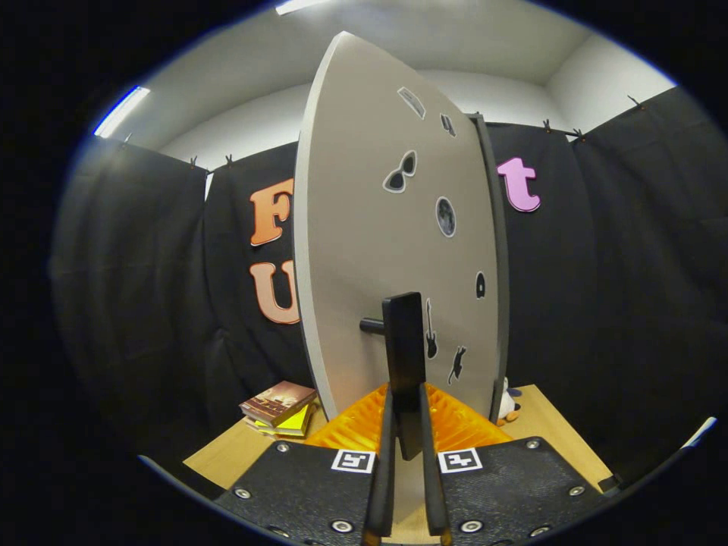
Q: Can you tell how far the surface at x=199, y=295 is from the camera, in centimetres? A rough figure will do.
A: About 102 centimetres
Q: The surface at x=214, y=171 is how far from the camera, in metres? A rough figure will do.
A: About 1.12 metres
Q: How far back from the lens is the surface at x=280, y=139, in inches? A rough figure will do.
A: About 45 inches
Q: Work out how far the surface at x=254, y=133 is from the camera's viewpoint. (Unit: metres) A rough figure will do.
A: About 1.20 metres
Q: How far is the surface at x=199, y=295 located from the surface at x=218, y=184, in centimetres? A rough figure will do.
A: About 66 centimetres
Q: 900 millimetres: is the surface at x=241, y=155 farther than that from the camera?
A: Yes
